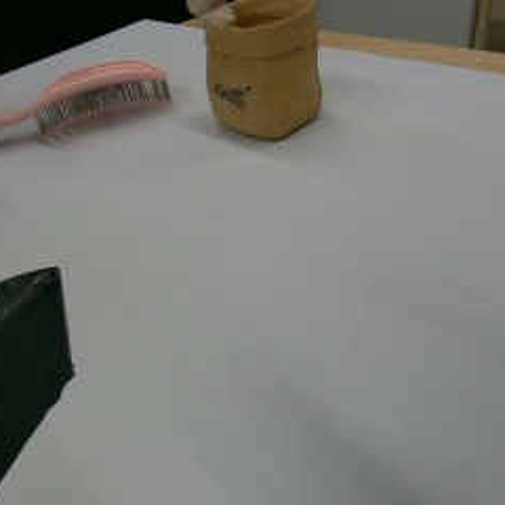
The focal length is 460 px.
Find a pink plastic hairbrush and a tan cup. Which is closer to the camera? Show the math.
Pink plastic hairbrush: pixel (110, 87), depth ≈ 39.4 cm
Tan cup: pixel (266, 89), depth ≈ 29.8 cm
Compare the depths: 29.8 < 39.4
Closer: tan cup
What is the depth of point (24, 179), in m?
0.340
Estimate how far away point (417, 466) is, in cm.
14.7
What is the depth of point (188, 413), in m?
0.174
